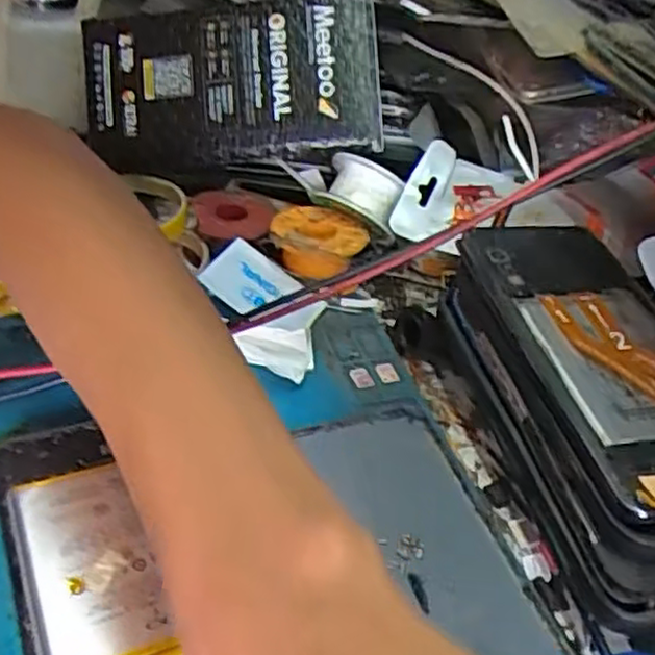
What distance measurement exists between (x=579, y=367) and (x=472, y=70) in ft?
0.93

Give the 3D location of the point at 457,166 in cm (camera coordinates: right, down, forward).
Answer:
(7.8, -9.7, 45.6)

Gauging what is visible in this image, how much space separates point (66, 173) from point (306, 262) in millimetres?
152

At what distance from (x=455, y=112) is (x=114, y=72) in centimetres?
21.5

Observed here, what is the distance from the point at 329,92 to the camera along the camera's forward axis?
447 millimetres

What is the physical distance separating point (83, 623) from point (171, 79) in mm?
315

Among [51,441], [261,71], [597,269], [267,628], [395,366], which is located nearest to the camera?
[267,628]

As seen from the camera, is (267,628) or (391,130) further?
(391,130)

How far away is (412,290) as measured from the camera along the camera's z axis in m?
0.45

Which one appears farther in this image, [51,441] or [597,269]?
[597,269]

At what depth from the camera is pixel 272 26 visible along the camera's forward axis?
1.470 feet

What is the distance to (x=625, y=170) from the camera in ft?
1.53

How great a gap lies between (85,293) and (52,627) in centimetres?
11.0

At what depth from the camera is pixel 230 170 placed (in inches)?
18.22

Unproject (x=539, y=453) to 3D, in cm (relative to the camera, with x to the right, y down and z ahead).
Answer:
(8.3, 4.9, 29.6)

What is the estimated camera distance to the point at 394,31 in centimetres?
51.7

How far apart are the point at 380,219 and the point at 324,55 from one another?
0.340 feet

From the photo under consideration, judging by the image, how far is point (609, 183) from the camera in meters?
0.47

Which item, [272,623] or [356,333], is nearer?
[272,623]

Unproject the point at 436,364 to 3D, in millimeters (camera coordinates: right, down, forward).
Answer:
(56, 19, 389)

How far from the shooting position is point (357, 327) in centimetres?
40.8

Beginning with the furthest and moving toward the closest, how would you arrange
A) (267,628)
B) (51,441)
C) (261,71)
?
(261,71)
(51,441)
(267,628)

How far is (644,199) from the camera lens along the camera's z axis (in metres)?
0.46
